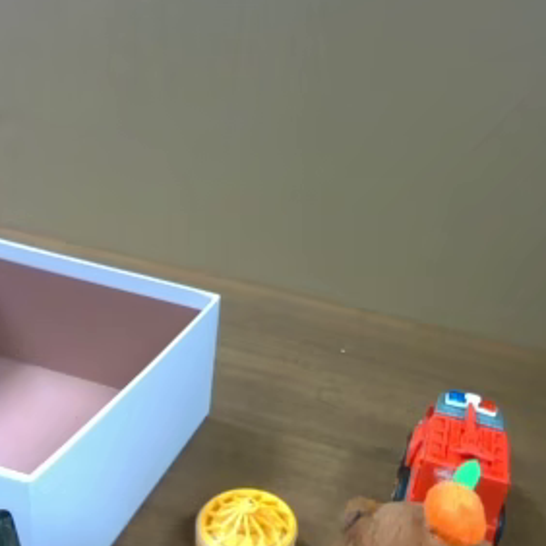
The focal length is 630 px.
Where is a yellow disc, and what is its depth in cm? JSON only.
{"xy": [244, 535], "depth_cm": 31.2}
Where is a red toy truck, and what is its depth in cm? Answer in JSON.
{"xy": [461, 454], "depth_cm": 33.0}
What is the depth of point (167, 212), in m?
0.634
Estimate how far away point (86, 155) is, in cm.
62.7
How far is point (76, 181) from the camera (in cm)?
64.0
